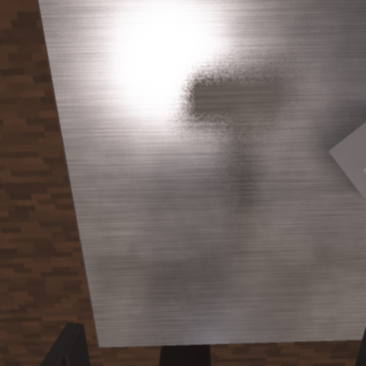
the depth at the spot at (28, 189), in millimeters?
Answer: 1215mm
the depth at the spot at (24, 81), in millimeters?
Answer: 1079mm
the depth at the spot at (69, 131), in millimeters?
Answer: 178mm
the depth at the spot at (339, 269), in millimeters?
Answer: 203mm
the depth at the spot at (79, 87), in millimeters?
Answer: 170mm
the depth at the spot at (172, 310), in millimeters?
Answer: 219mm
